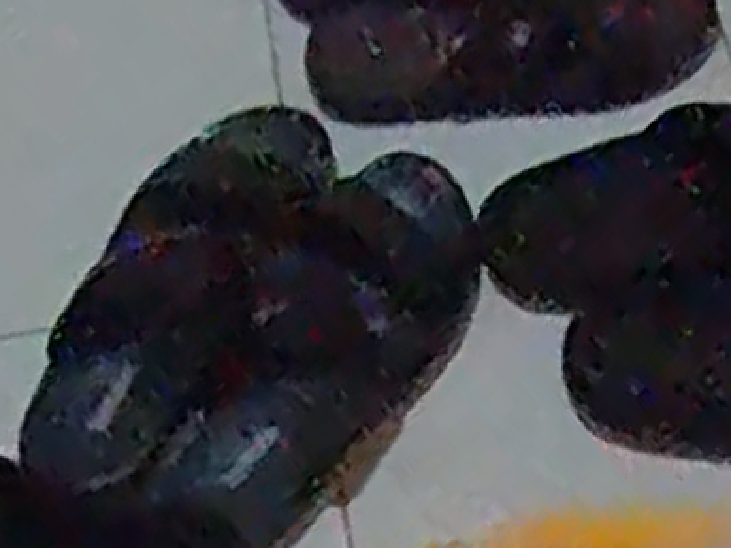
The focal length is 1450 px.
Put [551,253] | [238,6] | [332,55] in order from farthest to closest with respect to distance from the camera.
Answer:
[238,6], [332,55], [551,253]

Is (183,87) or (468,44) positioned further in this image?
(183,87)

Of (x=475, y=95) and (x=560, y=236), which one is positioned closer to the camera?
(x=560, y=236)

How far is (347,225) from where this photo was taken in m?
0.89

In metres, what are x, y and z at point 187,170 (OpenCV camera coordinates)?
(-0.111, -0.065, 0.920)

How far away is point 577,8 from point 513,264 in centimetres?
21.4

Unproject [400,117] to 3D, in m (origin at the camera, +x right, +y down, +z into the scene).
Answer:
(0.024, -0.105, 0.978)

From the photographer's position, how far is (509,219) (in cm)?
89.5

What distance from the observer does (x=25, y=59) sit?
1.00 metres

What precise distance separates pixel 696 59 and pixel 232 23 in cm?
33.8

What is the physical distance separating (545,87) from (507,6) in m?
0.06

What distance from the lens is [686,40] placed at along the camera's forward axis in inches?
39.18

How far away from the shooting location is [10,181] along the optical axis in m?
1.06

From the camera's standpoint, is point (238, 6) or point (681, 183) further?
point (238, 6)

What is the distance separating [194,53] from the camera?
1.09 m

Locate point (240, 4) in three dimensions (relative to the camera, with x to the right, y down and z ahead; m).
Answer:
(-0.091, -0.197, 1.077)

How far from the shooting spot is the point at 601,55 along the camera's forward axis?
0.99 m

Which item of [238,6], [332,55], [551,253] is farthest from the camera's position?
[238,6]

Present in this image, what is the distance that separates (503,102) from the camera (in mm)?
983

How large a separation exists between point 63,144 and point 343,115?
22.0cm

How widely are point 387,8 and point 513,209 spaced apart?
0.19 metres

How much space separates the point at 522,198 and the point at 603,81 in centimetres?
14.0

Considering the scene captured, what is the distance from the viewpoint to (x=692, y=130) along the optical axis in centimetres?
89.8
